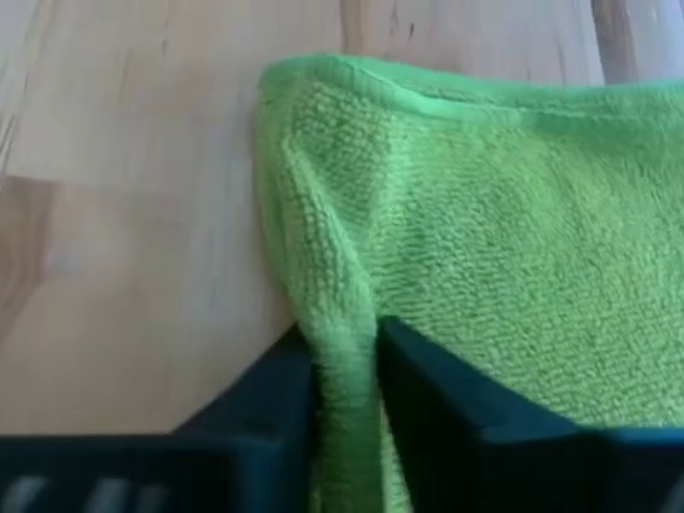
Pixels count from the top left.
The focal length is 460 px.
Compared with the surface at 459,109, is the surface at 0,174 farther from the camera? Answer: nope
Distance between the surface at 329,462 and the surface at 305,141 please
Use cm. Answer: Just about 6.9 centimetres.
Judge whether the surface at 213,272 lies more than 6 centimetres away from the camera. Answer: yep
